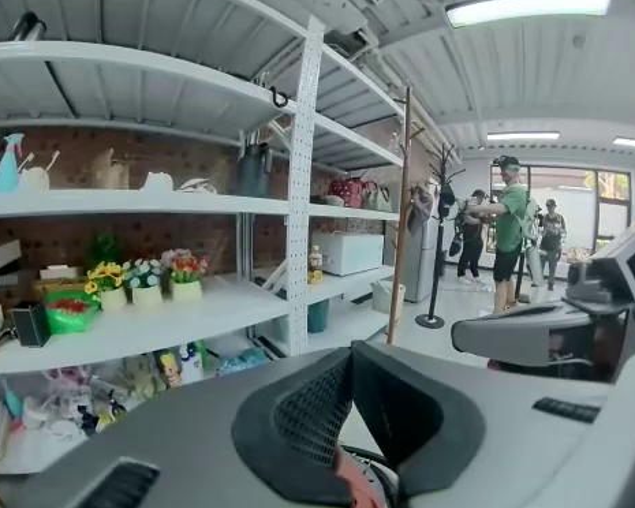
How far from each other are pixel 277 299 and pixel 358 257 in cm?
61.9

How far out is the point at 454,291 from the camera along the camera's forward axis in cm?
261.7

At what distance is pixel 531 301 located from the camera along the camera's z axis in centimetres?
195.4

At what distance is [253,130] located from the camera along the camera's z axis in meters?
0.99

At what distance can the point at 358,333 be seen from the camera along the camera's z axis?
1385mm

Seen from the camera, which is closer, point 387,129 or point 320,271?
point 320,271

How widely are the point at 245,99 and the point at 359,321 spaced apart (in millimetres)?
1568

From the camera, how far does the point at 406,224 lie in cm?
103.3

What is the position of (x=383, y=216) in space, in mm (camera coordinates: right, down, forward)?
(432, -251, 1301)

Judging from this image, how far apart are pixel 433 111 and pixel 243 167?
3.45 meters

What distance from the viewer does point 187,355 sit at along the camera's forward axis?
0.74 m

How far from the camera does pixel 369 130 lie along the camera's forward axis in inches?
81.38

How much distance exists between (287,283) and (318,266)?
10.50 inches

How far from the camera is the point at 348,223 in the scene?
79.03 inches

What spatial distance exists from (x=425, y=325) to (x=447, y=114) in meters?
3.31

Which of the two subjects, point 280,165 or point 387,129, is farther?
point 387,129

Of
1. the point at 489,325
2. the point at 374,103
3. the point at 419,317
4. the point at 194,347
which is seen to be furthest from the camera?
the point at 419,317

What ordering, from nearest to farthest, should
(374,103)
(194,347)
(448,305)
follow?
1. (194,347)
2. (374,103)
3. (448,305)

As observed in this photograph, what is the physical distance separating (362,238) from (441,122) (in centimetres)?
302.2

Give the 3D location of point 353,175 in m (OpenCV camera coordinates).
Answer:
(0.321, -0.740, 1.828)

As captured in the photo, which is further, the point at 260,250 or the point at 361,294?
the point at 361,294

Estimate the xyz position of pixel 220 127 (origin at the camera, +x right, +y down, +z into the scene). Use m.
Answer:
(-0.528, -0.654, 0.953)

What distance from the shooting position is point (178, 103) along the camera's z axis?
0.67m
